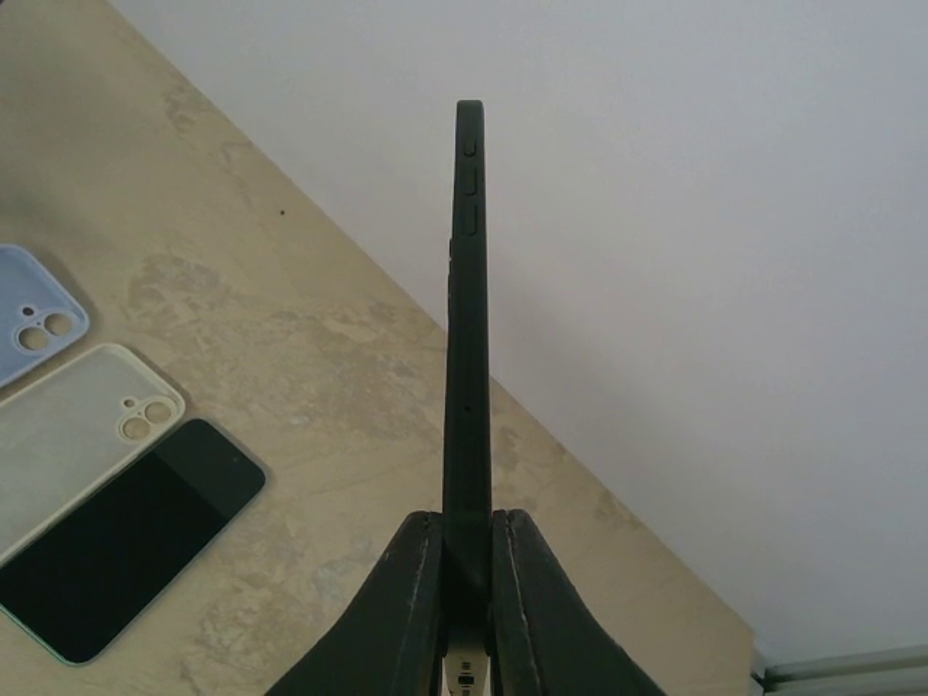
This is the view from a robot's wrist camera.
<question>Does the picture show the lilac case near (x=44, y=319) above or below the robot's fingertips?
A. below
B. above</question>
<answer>B.</answer>
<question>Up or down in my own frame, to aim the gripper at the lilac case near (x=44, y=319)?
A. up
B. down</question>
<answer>B.</answer>
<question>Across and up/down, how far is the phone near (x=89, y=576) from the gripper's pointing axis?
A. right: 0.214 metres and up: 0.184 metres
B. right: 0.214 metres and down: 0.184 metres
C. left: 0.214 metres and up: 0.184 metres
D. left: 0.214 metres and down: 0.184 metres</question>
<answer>D.</answer>
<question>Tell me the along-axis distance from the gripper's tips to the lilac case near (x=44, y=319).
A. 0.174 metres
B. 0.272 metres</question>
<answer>B.</answer>
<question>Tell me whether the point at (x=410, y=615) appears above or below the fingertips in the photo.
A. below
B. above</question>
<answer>A.</answer>
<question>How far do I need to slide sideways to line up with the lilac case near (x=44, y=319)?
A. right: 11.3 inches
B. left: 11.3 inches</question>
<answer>B.</answer>
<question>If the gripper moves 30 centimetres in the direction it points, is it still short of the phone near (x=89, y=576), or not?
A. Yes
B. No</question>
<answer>B.</answer>
